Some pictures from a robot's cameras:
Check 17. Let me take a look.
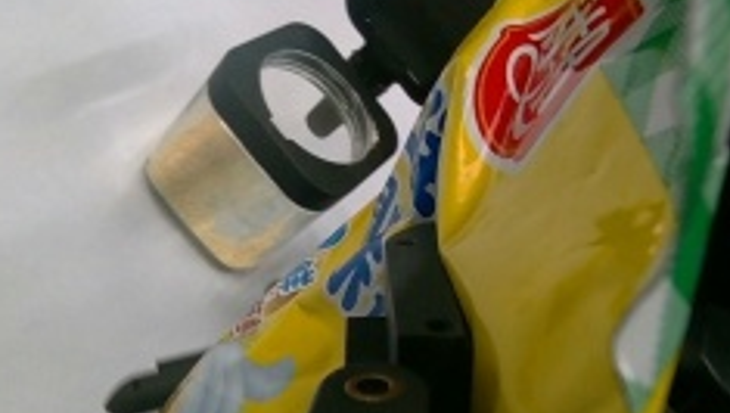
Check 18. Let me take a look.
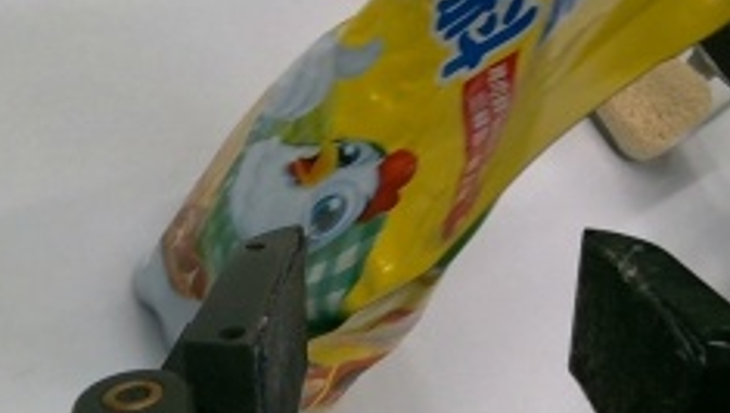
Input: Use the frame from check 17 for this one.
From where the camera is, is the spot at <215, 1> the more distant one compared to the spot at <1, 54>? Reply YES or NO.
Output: YES
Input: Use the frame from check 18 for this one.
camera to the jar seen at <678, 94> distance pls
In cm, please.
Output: Approximately 33.4 cm.
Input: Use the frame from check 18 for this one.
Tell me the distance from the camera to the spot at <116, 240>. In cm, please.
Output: About 19.9 cm from the camera.
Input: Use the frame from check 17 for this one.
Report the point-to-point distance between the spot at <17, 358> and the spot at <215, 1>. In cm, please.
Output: They're about 24.3 cm apart.
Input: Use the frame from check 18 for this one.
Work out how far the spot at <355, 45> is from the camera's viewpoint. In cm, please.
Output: Close to 15.4 cm.
